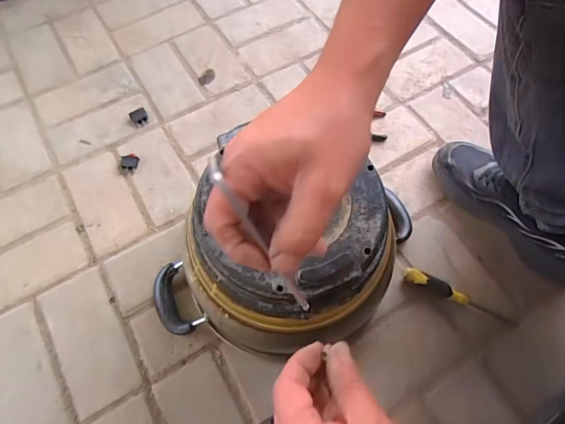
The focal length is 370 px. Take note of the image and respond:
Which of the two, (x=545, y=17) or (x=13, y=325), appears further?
(x=13, y=325)

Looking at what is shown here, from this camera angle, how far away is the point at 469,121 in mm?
688

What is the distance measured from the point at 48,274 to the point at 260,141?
52.4 centimetres

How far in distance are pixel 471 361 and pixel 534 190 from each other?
242mm

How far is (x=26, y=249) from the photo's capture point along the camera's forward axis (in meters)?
0.585

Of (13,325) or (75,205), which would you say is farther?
(75,205)

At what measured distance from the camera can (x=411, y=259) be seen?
0.574m

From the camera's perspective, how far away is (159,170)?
644 millimetres

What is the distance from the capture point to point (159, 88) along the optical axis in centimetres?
73.0

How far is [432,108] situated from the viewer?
0.700m

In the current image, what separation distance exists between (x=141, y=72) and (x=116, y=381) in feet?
1.859

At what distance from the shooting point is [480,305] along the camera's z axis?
21.25 inches

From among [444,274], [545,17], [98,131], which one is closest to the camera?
[545,17]

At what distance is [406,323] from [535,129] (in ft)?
0.970

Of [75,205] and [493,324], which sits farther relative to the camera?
[75,205]

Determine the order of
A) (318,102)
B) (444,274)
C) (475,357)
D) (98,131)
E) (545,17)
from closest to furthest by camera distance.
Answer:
(318,102) < (545,17) < (475,357) < (444,274) < (98,131)

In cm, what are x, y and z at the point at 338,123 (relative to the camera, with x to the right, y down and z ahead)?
(2.9, -4.7, 19.7)

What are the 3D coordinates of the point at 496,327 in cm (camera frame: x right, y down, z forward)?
(30.0, 16.2, 52.4)

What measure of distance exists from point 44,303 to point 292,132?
0.526m

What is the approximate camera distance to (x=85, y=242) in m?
0.591

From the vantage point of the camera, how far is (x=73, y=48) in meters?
0.780

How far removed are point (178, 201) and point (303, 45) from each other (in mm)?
422

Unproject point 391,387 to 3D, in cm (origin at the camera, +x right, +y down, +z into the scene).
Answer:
(14.1, 22.9, 48.4)
